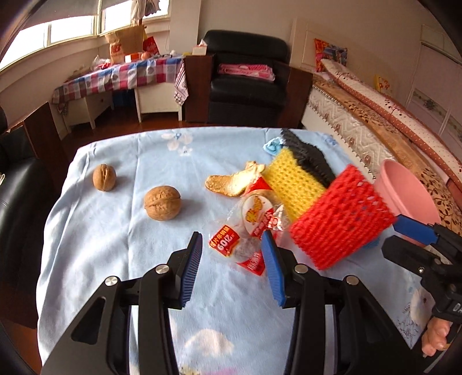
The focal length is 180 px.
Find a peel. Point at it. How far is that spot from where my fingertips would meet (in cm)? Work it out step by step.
Where the fingertips would meet: pixel (231, 236), depth ~ 13.1 cm
Peel: pixel (231, 182), depth ~ 21.5 cm
Ahead = object depth - fingertip depth = 21.5 - 13.1 = 8.4 cm
Right of the fingertips ~ 0.0 cm
Down from the fingertips ~ -4.4 cm
Total distance = sqrt(ahead**2 + right**2 + down**2) = sqrt(8.4**2 + 0.0**2 + (-4.4)**2) = 9.5 cm
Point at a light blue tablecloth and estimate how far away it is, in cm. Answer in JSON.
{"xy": [121, 236], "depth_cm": 15.7}
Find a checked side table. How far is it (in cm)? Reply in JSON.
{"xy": [121, 75], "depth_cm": 89.9}
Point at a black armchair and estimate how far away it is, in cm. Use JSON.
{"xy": [245, 84], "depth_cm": 110.2}
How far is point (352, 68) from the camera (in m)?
1.274
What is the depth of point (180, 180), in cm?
22.1
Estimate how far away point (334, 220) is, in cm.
13.1
